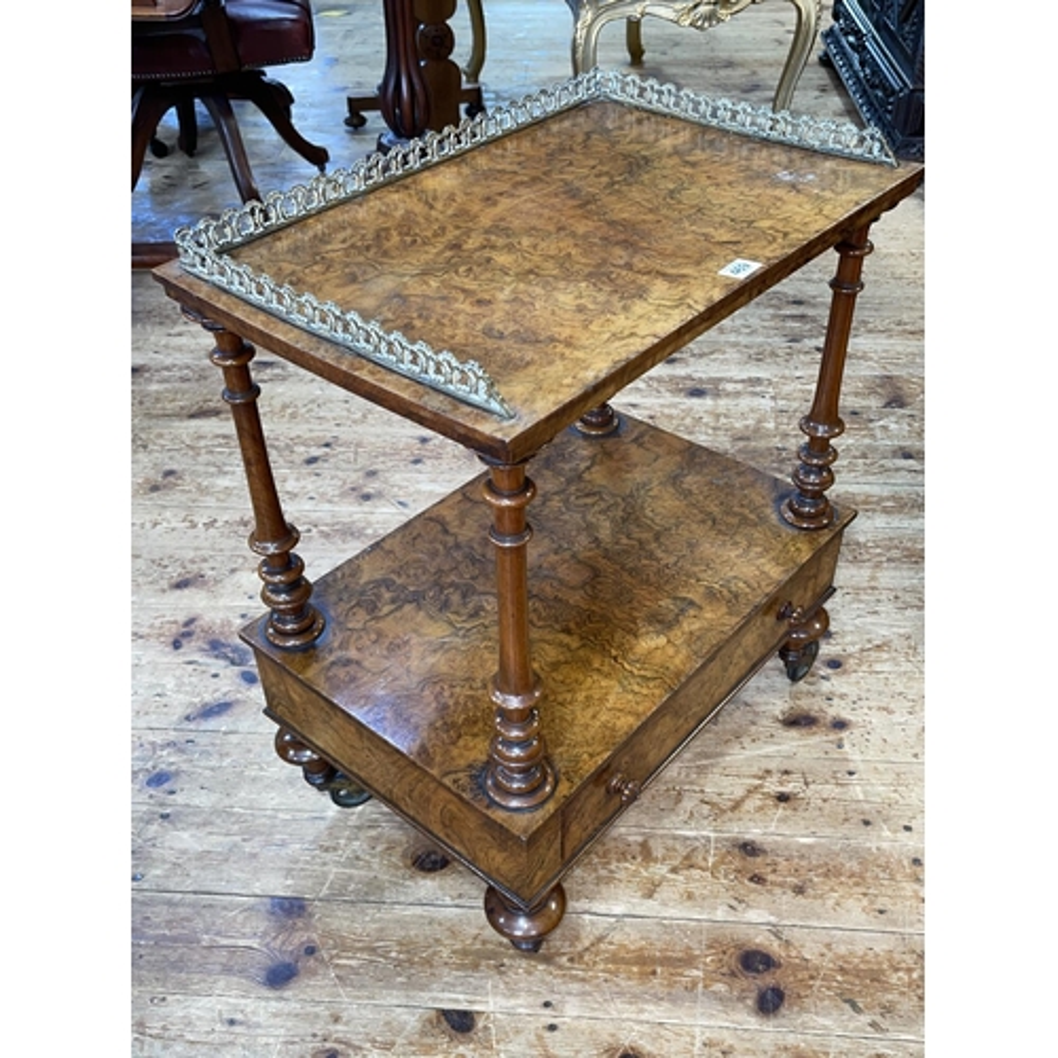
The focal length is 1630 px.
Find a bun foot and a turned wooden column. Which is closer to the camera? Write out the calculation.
Bun foot: at (525, 917), depth ≈ 161.8 cm
Turned wooden column: at (517, 667), depth ≈ 145.9 cm
Depths: 145.9 < 161.8
Closer: turned wooden column
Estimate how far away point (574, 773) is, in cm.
155.1
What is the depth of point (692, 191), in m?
1.656
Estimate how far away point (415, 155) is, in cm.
170.9
